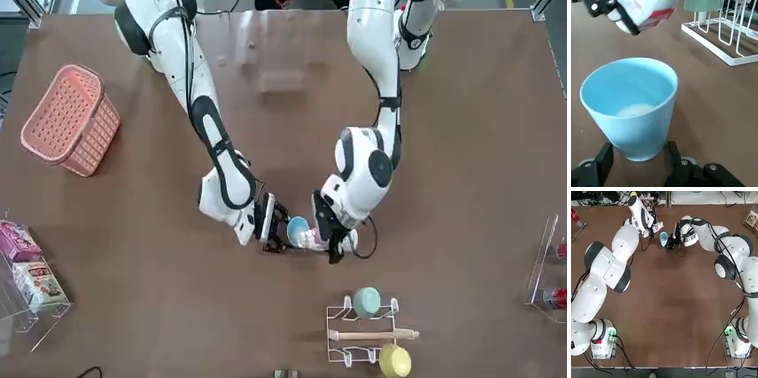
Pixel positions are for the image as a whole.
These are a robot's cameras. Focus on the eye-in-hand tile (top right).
From the wrist camera view, how far is the blue cup at pixel x=637, y=116 from the fingertips, in mm? 76
